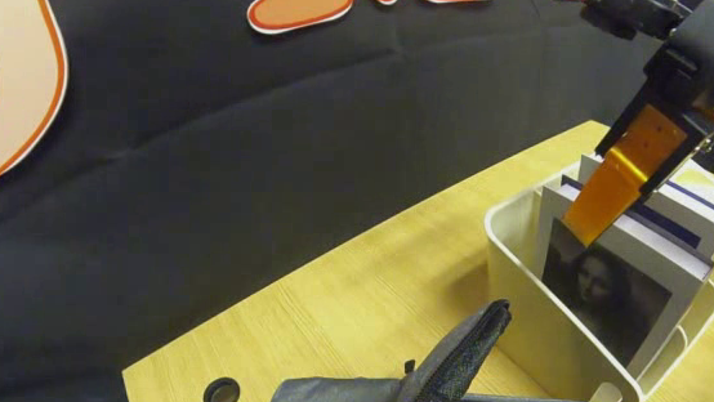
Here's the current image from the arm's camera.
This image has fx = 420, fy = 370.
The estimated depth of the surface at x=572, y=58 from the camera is 28.9 inches.
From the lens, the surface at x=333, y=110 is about 19.9 inches away.
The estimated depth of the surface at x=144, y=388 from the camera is 19.3 inches.
